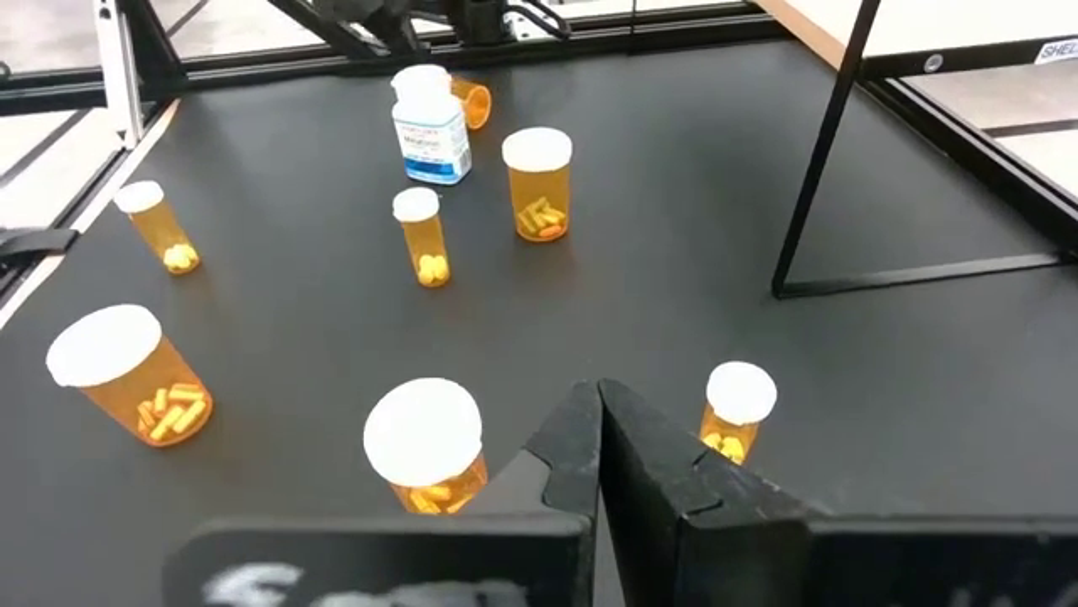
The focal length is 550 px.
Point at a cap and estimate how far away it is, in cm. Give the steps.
Position in the image: (425, 424)
Edges: (364, 432), (480, 432)
Span in pixels = 480 - 364 = 116 px
Physical span ≈ 4.6 cm
Distance = focal length × physical span / span in pixels = 550 × 4.6 / 116 = 21.8 cm
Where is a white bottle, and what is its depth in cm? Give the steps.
Position in the image: (428, 112)
Edges: (418, 66), (441, 184)
Span in pixels = √((441 - 418)² + (184 - 66)²) = 120 px
Physical span ≈ 8.9 cm
Distance = focal length × physical span / span in pixels = 550 × 8.9 / 120 = 40.8 cm
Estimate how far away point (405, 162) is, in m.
0.45
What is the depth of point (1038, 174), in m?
0.38
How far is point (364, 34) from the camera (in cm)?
59.5
